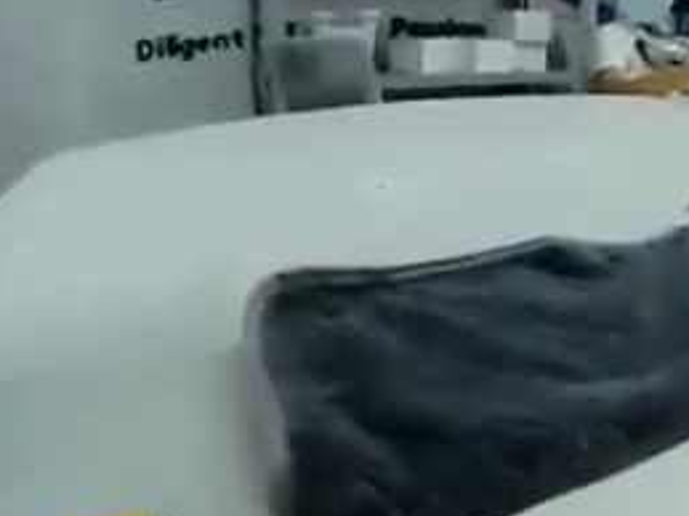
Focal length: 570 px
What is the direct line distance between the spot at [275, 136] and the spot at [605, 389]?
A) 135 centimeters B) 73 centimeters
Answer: B
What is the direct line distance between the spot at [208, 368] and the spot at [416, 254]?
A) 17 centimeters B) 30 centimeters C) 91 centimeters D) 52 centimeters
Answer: A
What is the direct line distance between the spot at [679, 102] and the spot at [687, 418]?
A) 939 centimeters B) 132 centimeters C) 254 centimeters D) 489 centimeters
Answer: B
